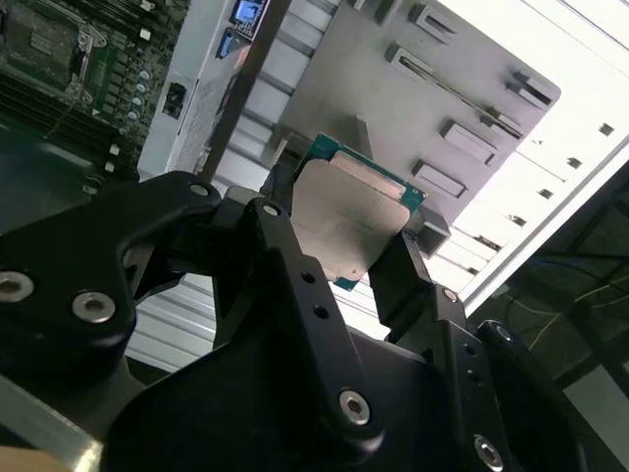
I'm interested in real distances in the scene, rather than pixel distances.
What's the spatial distance between the spot at (x=331, y=186) and the spot at (x=574, y=228)?
Answer:
1481 mm.
What's the spatial distance between the spot at (x=586, y=250) and the spot at (x=458, y=185)?
Answer:
1260 mm.
What's the spatial distance between the spot at (x=185, y=322) and the spot at (x=234, y=27)?
Answer:
416 mm.
